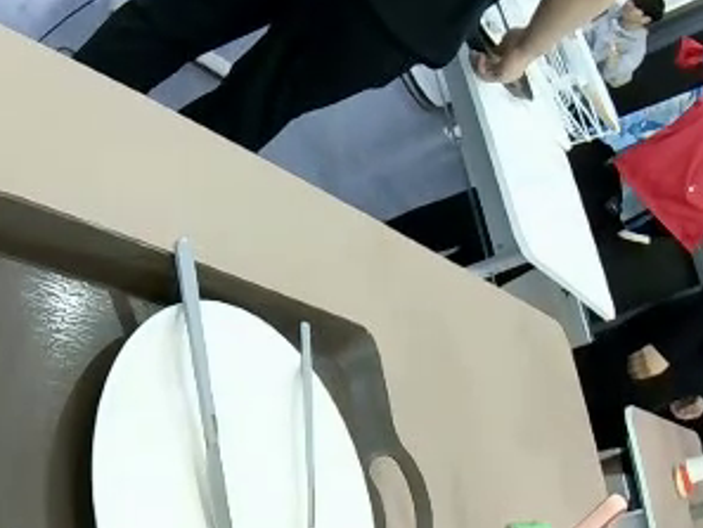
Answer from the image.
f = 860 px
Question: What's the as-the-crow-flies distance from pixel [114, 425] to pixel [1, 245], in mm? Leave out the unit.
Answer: 106

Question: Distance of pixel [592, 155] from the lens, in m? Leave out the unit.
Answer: 2.22

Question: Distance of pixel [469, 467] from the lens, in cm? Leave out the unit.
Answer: 81

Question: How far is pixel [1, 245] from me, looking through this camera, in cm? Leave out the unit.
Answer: 40

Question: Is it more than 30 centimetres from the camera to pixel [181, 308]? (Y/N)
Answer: Y.

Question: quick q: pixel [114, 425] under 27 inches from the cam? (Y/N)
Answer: Y.

